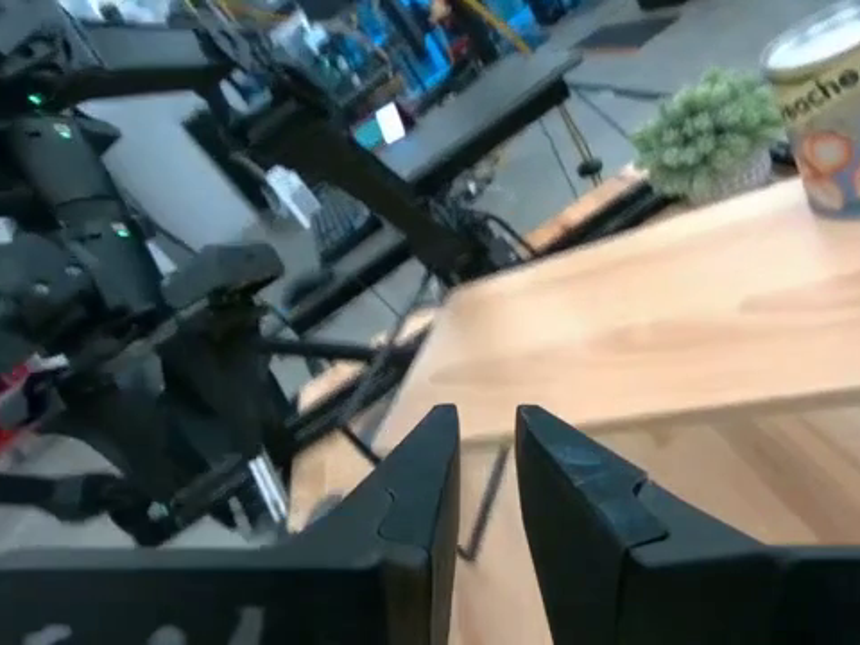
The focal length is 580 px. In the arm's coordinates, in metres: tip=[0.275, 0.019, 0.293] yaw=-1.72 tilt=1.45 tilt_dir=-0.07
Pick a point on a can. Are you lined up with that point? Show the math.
Can: at (846, 61)
Where the gripper would land if lowered vertically: below the picture
Gap right in the picture ≈ 0.182 m
Gap up in the picture ≈ 0.221 m
Picture right, in the arm's axes = (cos(yaw), sin(yaw)) = (cos(-1.72), sin(-1.72)) = (-0.149, -0.989)
Picture up, in the arm's axes = (-sin(yaw), cos(yaw)) = (0.989, -0.149)
Move = gap right × picture right + gap up × picture up = 0.182 × (-0.149, -0.989) + 0.221 × (0.989, -0.149) = (0.191, -0.213) m
New position = tip + move = (0.275, 0.019) + (0.191, -0.213) = (0.466, -0.194) m
Length of the move = √(0.191² + (-0.213)²) = 0.286 m
Lined up (within 0.02 m)? 0.286 ≥ 0.02, so no
